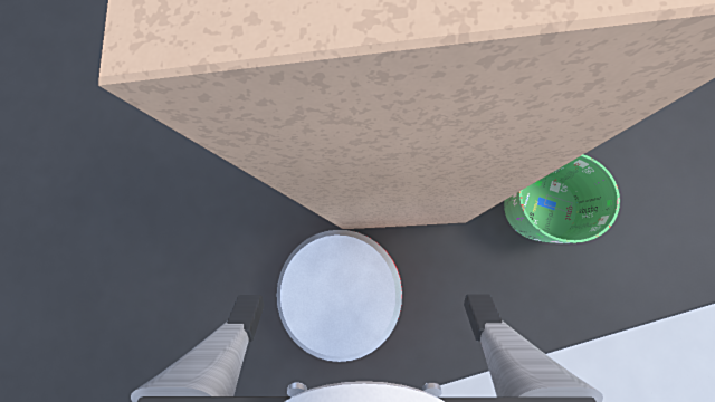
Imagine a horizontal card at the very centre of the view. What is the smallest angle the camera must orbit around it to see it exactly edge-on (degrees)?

77

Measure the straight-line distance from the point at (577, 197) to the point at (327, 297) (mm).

190

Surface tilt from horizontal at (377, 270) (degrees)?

0

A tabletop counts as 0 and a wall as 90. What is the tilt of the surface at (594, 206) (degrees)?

85

